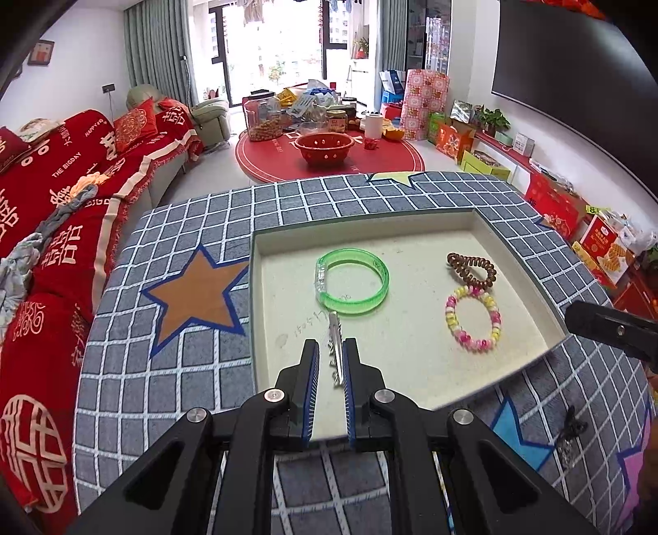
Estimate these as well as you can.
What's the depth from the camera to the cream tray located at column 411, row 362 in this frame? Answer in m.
Depth: 0.195 m.
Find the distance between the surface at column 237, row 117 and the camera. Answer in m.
3.088 m or so.
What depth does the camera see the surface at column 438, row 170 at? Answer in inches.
It's 66.5 in away.
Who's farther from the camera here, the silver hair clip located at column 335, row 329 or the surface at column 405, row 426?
The silver hair clip located at column 335, row 329, it's more distant.
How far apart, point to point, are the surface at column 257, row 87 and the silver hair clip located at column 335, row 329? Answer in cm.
The distance is about 469.8 cm.
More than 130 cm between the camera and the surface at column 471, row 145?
yep
